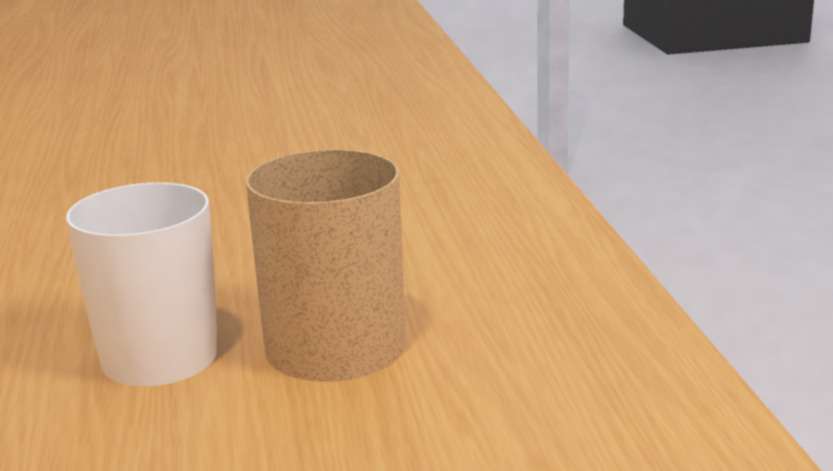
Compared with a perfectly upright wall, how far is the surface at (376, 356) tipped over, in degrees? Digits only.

1

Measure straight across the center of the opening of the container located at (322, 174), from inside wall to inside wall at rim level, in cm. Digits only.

8.0

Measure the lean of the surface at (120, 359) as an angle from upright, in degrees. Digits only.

5

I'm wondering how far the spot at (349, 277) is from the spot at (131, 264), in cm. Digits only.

11.3

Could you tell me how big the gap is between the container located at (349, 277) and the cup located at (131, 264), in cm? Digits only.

2.2

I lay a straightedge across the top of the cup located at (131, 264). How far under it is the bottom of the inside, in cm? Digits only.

8.5

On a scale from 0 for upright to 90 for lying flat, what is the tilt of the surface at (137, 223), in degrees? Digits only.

2

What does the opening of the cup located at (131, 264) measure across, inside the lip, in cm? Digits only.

7.3

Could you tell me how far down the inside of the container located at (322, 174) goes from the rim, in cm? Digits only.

10.2

